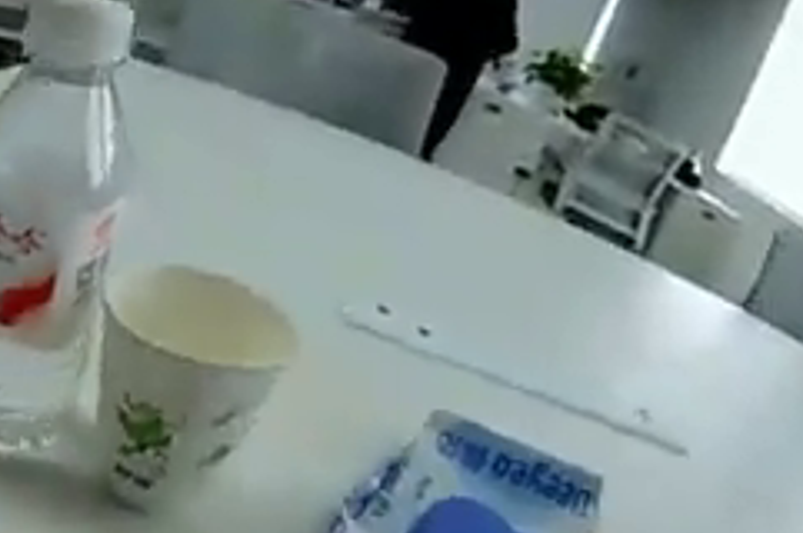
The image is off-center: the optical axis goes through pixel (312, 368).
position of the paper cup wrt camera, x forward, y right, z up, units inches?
10.3, -1.1, 0.1

